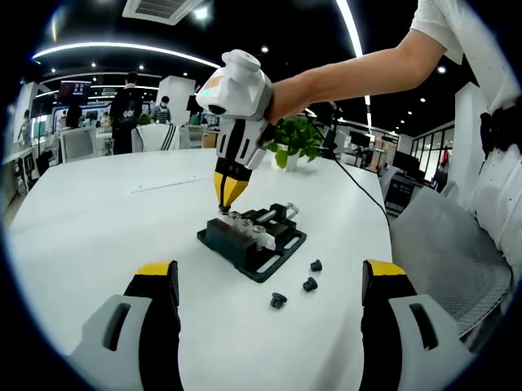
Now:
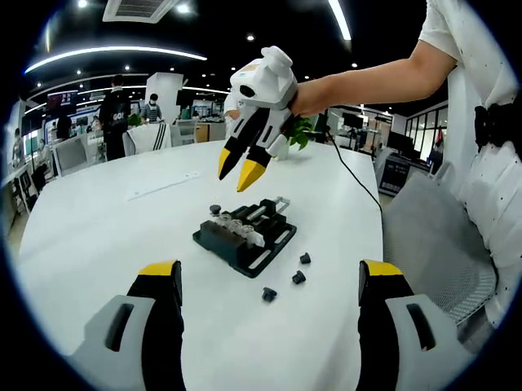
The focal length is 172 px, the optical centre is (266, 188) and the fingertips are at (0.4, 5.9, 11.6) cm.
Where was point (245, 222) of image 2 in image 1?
[255, 223]
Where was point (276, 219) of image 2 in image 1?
[287, 224]
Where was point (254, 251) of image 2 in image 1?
[263, 254]
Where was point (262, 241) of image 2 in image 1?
[273, 244]
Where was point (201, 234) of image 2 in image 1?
[207, 232]
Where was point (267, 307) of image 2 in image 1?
[276, 313]
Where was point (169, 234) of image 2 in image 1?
[172, 230]
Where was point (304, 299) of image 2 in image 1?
[314, 306]
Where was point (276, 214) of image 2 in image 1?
[286, 220]
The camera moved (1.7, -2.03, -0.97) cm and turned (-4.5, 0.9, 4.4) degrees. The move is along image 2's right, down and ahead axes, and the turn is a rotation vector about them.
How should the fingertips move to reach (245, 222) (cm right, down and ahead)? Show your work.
Same point in image 1: (255, 223)
Lens distortion: too large to triangulate
Depth by eye ≈ 27.5 cm
Right of the camera ≈ -3.5 cm
Down from the camera ≈ 5.5 cm
Offset = (right, down, depth) − fingertips = (-3.5, 5.5, 27.5) − (0.4, 5.9, 11.6) = (-3.9, -0.4, 15.9) cm
Between the fingers? no
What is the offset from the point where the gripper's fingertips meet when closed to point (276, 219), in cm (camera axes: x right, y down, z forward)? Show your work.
Same point in image 1: (287, 224)
Lens distortion: too large to triangulate
Depth by eye ≈ 32.6 cm
Right of the camera = (x − centre x) × depth / focal length = (276 − 266) × 32.6 / 172 = 1.9 cm
Down from the camera = (y − centre y) × depth / focal length = (219 − 188) × 32.6 / 172 = 5.9 cm
Offset = (right, down, depth) − fingertips = (1.9, 5.9, 32.6) − (0.4, 5.9, 11.6) = (1.5, 0.0, 21.0) cm
Between the fingers? no
